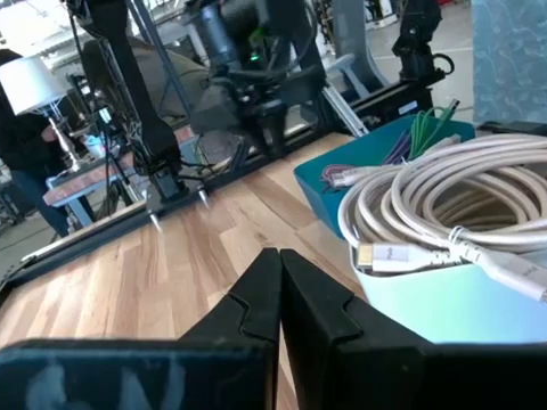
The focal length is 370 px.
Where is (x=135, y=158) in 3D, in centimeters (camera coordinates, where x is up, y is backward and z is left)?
(9.1, -70.8, 27.3)

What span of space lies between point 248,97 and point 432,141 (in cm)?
23.0

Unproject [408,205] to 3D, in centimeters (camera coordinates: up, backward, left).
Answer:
(-0.1, -28.1, -9.9)

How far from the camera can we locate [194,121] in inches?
19.33

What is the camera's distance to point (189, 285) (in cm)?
46.6

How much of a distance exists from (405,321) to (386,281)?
0.037 m

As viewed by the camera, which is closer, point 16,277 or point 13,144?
point 16,277

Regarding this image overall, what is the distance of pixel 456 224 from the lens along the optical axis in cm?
30.3

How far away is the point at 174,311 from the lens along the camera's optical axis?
42.7 centimetres

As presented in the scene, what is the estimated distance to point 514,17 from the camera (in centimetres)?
217.2

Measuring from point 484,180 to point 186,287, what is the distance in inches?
13.65

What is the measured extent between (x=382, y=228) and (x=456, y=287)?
6.1 centimetres

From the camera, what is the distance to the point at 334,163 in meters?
0.510

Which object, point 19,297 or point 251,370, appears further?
point 19,297

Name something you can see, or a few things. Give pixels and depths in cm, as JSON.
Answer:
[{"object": "person", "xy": [16, 114], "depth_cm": 167.5}]

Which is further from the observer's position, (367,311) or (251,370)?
(367,311)

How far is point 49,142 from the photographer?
1.921m

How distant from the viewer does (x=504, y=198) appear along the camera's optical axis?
0.289m
